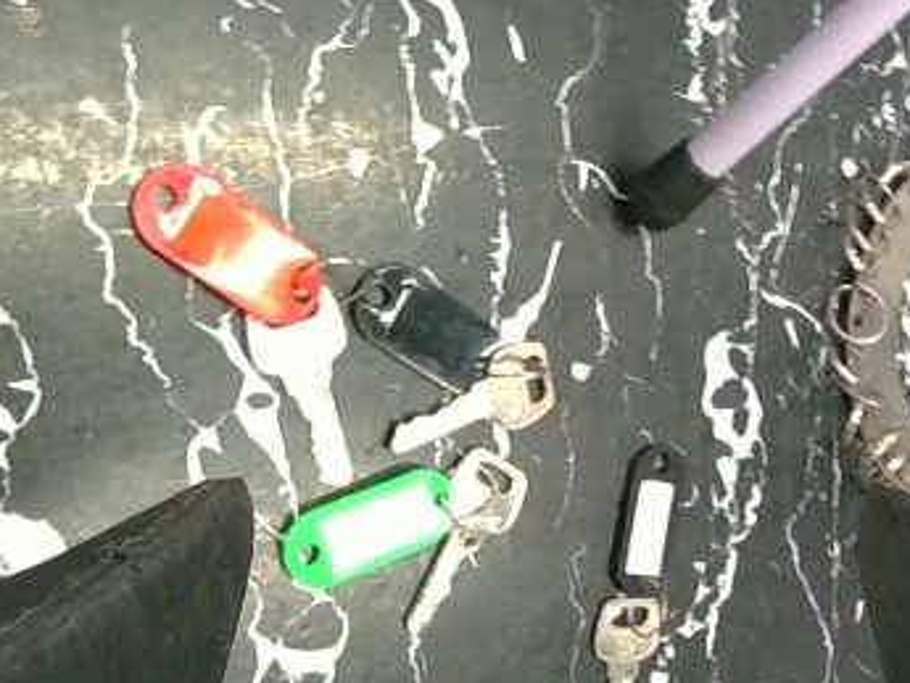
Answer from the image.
The along-axis distance from the fingertips to the silver key at (629,623) works out to 0.07 meters.
The gripper's remaining advance to be level with the green-tagged key at (394,518) is 0.07 meters.
The arm's lateral step to align the jaws with the green-tagged key at (394,518) is 0.04 meters left.
To reach the red-tagged key at (196,217), the hand has to go left.
With respect to the gripper tips, the lateral displacement of the silver key at (629,623) is 0.02 meters right.
Counting only the direction the gripper points, the red-tagged key at (196,217) is ahead of the jaw tips by 0.10 meters.
